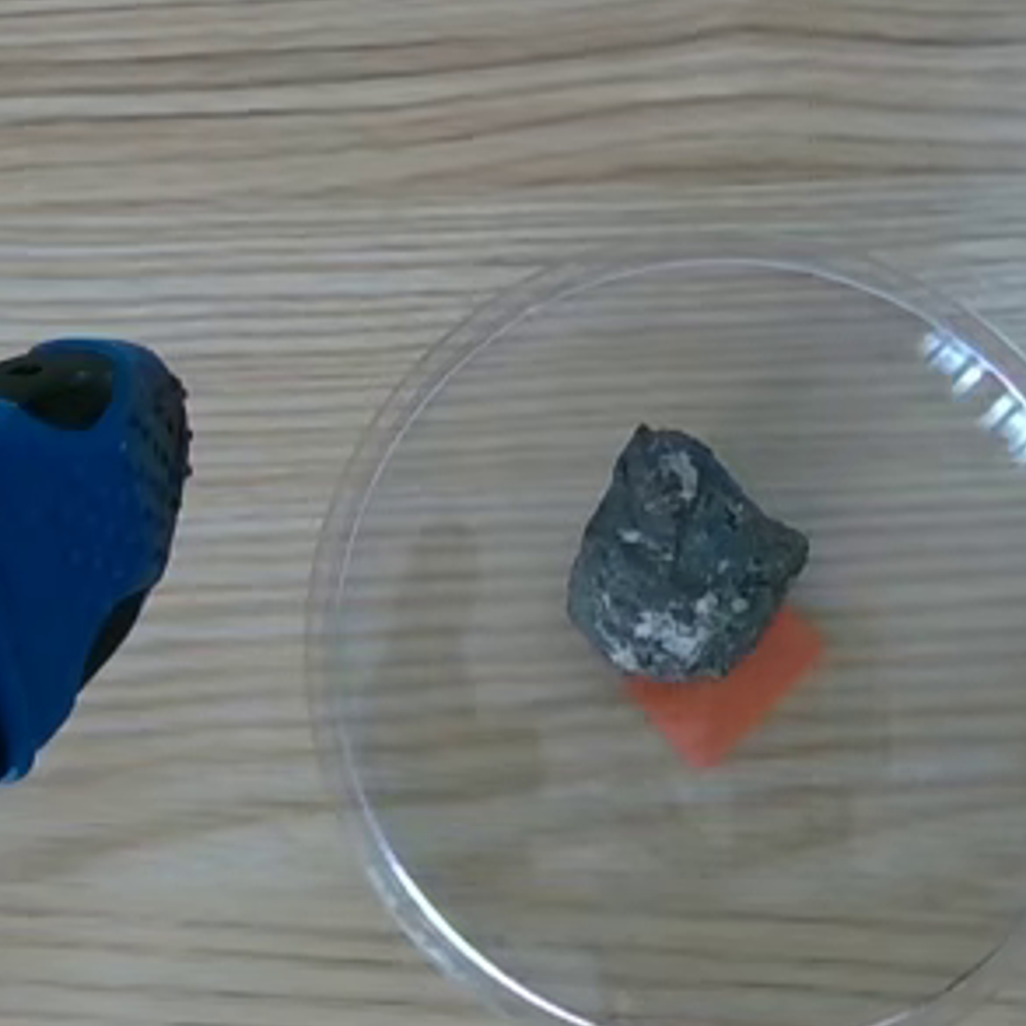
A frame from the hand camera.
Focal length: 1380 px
The left gripper takes the dark grey mineral and the right gripper takes the petri dish located at (817,898), both held across their width. Which gripper is opened further, left arm or right arm?

right arm

To tow the dark grey mineral toward the nearer side edge of the picture, do you pull it left?

no

Scanning the photo from its left edge to its right, does the centre come before or after the petri dish located at (817,898)?

before

If this picture were projected onto a screen, which side would the dark grey mineral be on for the audience in front: left or right?

right

Which would more easily pass through a narrow gap, the petri dish located at (817,898) or the dark grey mineral?

the dark grey mineral

